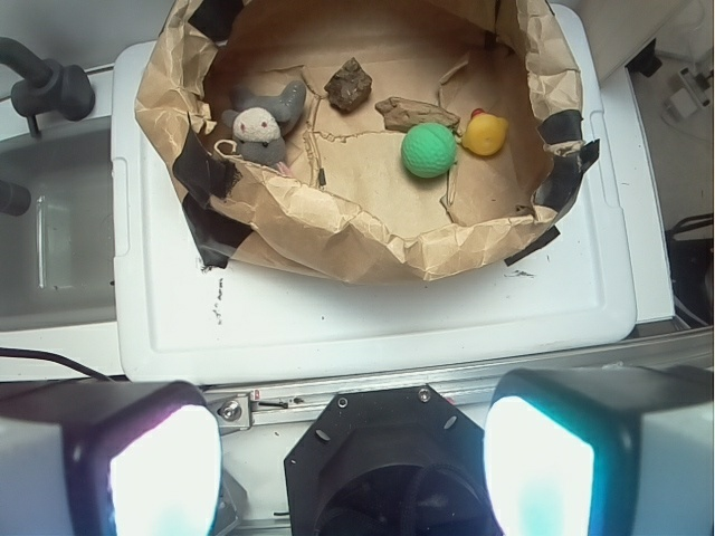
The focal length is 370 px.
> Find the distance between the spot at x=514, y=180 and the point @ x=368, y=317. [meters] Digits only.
0.160
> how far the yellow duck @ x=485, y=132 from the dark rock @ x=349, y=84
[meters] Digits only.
0.110
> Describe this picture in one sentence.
A brown paper enclosure patched with black tape holds soft grey toys, a dark rocky lump, a piece of wood, a green ball and a yellow rubber duck, with parts of a gripper at the bottom of the view.
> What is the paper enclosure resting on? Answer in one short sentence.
It rests on a white plastic surface with rounded corners.
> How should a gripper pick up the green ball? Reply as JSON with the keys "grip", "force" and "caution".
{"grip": "close the fingers evenly on opposite sides of the ball, around its middle", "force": "gentle to moderate", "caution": "it may roll, and it sits close to the yellow toy and the piece of wood"}
